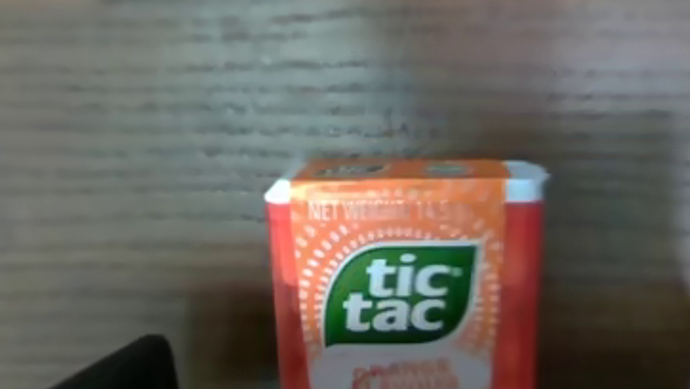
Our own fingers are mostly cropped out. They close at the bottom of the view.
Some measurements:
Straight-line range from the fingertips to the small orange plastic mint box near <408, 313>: 1.9 cm.
